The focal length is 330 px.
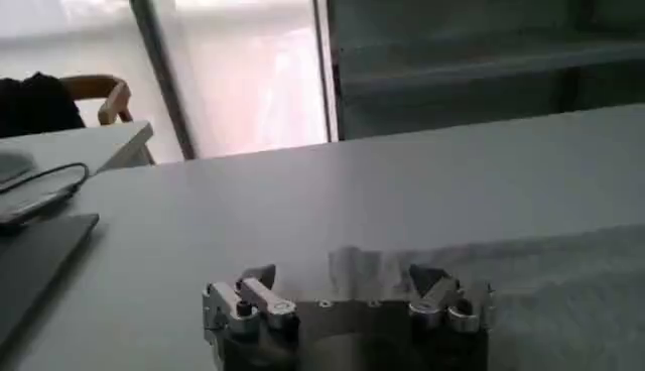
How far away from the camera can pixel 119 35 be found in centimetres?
138.0

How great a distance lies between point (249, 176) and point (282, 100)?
3.971 feet

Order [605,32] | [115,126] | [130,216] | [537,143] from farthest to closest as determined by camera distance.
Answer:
[605,32] > [115,126] > [537,143] > [130,216]

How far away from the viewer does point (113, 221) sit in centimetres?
32.0

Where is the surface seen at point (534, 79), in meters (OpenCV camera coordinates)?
(0.822, -0.430, 1.284)

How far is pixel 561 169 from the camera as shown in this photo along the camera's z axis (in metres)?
0.312

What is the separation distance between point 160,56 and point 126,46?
0.152 m

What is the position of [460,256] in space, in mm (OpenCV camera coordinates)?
(95, 47, 232)

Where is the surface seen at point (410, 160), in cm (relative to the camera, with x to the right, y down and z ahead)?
(9.4, -3.1, 35.7)

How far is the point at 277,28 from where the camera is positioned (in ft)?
4.449

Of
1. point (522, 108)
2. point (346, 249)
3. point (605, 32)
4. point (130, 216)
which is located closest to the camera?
point (346, 249)

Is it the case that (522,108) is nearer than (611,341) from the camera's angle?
No

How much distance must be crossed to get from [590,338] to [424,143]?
25.5cm

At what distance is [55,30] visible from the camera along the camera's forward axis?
1360 millimetres

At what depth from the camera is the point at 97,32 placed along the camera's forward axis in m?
1.370

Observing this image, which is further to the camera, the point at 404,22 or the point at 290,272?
the point at 404,22

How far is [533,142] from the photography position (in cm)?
36.3

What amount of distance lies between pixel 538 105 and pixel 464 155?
126.8 cm

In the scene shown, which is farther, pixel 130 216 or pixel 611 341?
pixel 130 216

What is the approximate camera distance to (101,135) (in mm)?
542

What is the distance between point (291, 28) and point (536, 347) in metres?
1.411

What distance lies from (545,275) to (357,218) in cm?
13.7

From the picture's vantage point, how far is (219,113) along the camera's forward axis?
154.5 centimetres
